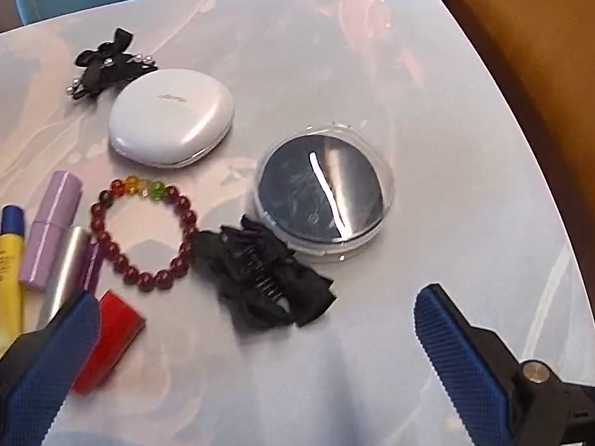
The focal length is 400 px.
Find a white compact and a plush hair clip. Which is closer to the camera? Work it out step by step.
White compact: at (167, 118), depth: about 23.4 cm
Plush hair clip: at (261, 278), depth: about 18.2 cm
Compare the depths: 18.2 < 23.4
Answer: plush hair clip
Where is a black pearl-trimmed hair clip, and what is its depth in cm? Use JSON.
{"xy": [107, 66], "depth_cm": 27.4}
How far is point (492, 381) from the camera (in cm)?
6.6
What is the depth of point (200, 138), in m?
0.231
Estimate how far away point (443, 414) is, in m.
0.152
